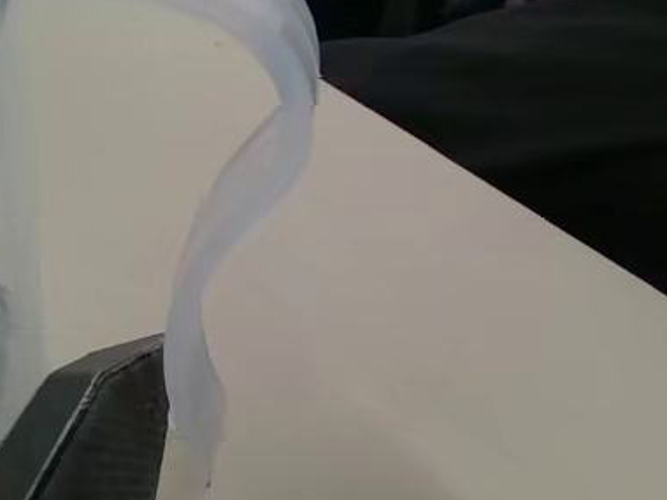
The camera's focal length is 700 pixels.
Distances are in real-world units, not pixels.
As the crow flies, the spot at [81, 465] to the spot at [157, 441] is 0.8 in.
Looking at the spot at [411, 141] and the spot at [11, 497], what sits nearer the lens is the spot at [11, 497].
From where the picture was taken, the spot at [62, 448] is about 2.5 in away.
